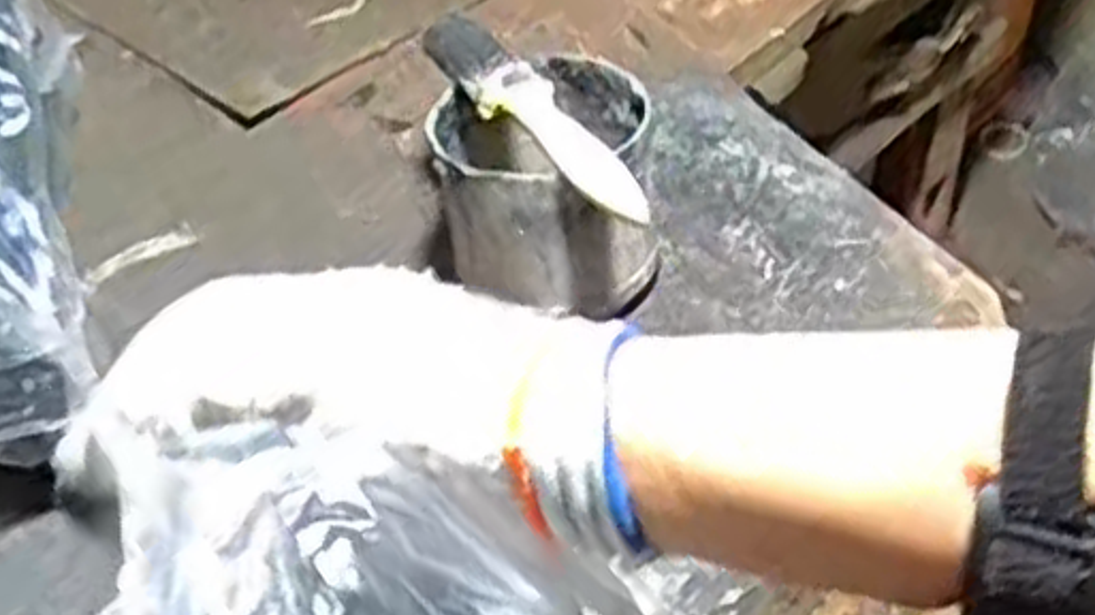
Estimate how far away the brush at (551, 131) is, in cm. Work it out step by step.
Edges: (427, 27), (652, 212)
Actual size across the view ≈ 11.6 cm
Apparent size = √((652 - 427)² + (212 - 27)²) = 291 px
Focal length ≈ 1340 px
Distance = focal length × actual size / apparent size = 1340 × 11.6 / 291 = 53.4 cm
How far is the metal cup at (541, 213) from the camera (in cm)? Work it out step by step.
Edges: (549, 54), (547, 310)
Actual size across the view ≈ 10.9 cm
Apparent size = √((549 - 547)² + (310 - 54)²) = 256 px
Distance = focal length × actual size / apparent size = 1340 × 10.9 / 256 = 57.1 cm
